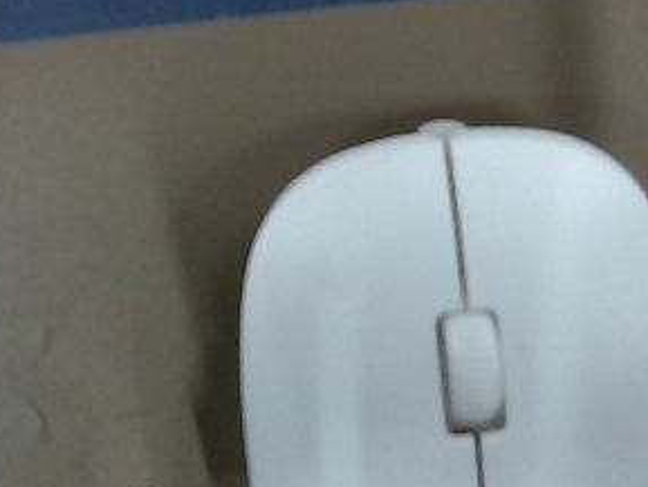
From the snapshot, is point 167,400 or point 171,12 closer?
point 171,12

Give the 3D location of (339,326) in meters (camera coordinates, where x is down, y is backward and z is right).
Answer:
(0.010, -0.129, 0.002)

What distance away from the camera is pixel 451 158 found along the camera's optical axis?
0.412 feet

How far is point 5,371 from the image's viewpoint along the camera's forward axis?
153mm

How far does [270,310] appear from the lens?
0.130 metres

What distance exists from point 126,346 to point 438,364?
0.154 ft

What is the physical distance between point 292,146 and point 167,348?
35 mm

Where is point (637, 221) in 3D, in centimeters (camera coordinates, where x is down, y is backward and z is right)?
(-0.3, -12.8, 3.9)

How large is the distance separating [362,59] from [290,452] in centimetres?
5.0

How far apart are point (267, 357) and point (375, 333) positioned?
0.014 metres

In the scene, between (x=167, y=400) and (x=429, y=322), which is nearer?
(x=429, y=322)

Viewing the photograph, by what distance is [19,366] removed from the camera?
0.152 metres

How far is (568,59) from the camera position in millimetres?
133

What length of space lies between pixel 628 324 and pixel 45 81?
0.080 metres

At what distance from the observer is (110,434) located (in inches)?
6.19

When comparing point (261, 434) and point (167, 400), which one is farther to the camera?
point (167, 400)

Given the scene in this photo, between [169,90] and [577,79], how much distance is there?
5.3 cm

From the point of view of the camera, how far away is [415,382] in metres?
0.130

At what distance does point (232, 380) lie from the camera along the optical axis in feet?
0.504

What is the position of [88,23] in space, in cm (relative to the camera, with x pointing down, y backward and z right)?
(-2.8, -13.2, -3.0)

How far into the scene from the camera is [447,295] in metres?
0.127
